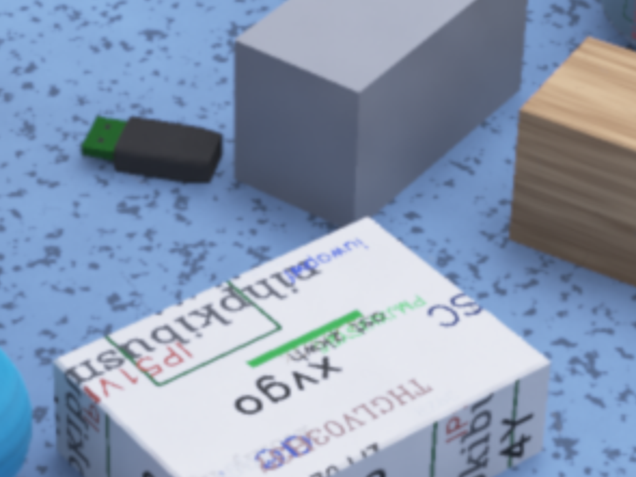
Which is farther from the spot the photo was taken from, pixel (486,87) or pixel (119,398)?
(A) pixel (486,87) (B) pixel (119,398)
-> A
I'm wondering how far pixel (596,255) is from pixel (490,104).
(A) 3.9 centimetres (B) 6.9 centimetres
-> B
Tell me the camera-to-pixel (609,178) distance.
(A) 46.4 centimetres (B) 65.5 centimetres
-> B
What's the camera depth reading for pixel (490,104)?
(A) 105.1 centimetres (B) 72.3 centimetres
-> B
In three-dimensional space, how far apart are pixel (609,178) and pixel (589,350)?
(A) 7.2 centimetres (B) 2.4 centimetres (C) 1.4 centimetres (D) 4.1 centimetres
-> D
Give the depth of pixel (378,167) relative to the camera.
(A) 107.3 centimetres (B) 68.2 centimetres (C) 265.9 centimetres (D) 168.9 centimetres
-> B
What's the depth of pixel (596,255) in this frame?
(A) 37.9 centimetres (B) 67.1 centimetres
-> B
